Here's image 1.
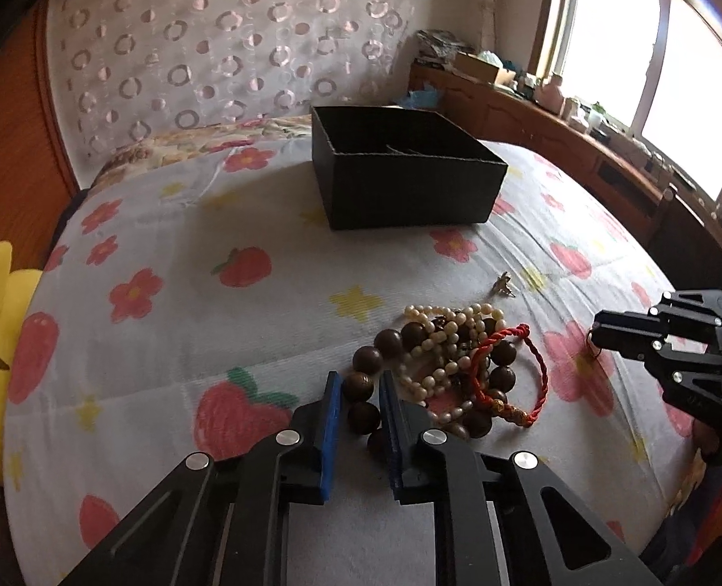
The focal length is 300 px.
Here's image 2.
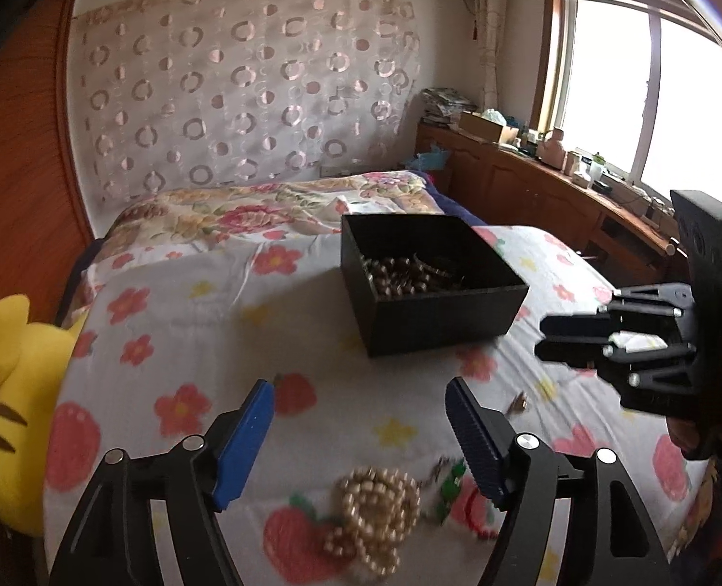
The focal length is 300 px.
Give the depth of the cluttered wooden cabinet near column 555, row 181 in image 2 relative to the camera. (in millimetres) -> 1156
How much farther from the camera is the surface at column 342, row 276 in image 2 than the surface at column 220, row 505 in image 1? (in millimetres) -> 235
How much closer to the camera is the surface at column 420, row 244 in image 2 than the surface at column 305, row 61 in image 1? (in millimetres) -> 1160
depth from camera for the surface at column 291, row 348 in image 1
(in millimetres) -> 140
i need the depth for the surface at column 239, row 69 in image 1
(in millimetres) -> 1333
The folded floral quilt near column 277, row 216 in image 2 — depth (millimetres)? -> 1000
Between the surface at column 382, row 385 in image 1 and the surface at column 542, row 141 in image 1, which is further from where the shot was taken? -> surface at column 542, row 141 in image 1
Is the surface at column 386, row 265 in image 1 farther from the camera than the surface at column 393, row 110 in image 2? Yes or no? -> No.
